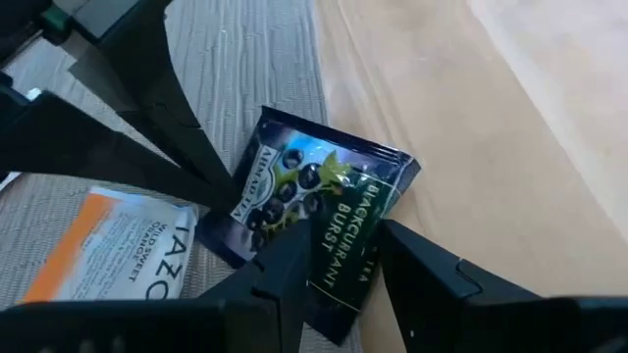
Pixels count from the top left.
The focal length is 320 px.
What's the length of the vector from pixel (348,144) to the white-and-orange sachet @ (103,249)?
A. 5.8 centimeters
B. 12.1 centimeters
B
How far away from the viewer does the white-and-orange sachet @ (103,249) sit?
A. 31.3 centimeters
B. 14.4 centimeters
B
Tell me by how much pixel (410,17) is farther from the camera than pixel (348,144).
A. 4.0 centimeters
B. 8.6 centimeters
A
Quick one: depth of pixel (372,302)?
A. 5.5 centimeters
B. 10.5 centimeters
B
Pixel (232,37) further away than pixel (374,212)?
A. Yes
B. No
A
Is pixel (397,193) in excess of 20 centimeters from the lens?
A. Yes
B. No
B
